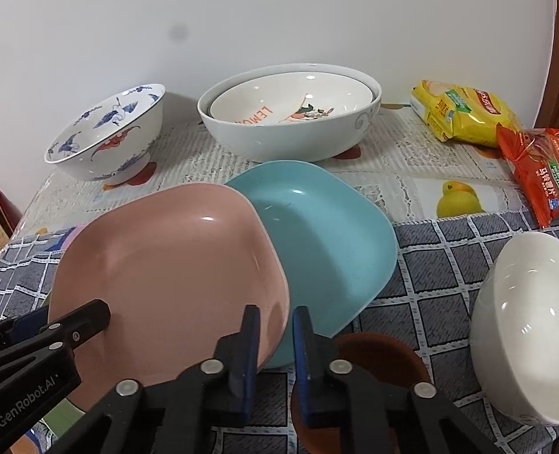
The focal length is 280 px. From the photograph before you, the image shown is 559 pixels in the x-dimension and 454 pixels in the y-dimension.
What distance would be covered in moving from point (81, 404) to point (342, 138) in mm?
268

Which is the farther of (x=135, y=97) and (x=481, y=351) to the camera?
(x=135, y=97)

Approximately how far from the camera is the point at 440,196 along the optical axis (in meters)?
0.223

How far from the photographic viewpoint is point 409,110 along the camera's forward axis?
35.4 cm

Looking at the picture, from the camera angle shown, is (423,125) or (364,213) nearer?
(364,213)

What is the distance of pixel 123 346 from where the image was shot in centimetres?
13.4

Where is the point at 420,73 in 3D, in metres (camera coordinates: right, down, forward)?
(0.218, -0.242, 0.339)

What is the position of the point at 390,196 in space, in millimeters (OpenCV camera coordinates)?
(98, -27, 229)

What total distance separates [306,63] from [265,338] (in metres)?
0.348

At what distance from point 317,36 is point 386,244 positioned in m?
0.310

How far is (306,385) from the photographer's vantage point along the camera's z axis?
0.223 ft

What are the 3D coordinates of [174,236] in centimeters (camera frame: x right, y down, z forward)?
(-7.1, 0.6, 17.8)

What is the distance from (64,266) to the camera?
141 millimetres

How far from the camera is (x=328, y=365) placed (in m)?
0.075

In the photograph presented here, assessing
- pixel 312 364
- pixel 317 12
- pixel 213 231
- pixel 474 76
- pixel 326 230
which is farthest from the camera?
pixel 474 76

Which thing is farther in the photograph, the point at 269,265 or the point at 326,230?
the point at 326,230

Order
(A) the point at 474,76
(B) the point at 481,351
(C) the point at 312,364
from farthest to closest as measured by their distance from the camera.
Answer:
1. (A) the point at 474,76
2. (B) the point at 481,351
3. (C) the point at 312,364

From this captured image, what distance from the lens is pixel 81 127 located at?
12.36 inches

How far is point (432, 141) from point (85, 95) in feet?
1.726

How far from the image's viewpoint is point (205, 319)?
139 millimetres

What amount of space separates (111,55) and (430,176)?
0.460 m

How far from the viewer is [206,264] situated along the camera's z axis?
0.532ft

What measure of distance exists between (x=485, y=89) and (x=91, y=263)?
589mm
